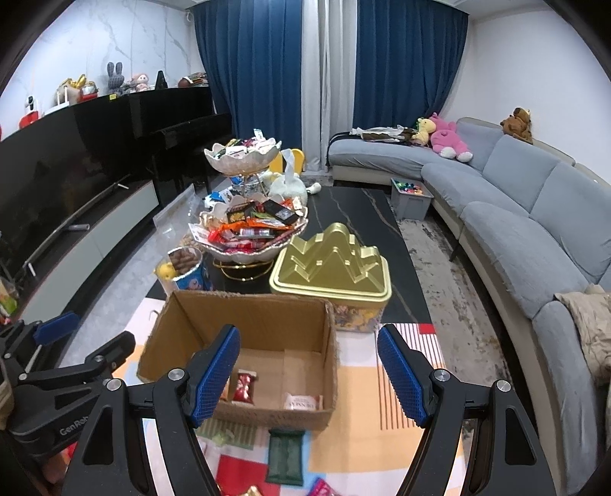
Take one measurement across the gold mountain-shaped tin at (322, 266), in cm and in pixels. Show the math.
Real size: about 19.1 cm
Endpoints: (286, 246), (387, 303)
Apparent size = sqrt((387 - 286)^2 + (303 - 246)^2) = 116 px
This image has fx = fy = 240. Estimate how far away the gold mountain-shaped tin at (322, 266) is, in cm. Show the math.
Distance from the camera = focal length * real size / apparent size = 240 * 19.1 / 116 = 39.5 cm
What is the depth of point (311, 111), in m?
2.085
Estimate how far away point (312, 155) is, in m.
2.378
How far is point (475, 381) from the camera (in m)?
0.659
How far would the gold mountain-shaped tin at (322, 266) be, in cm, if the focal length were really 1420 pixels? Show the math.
Distance from the camera = focal length * real size / apparent size = 1420 * 19.1 / 116 = 233.8 cm
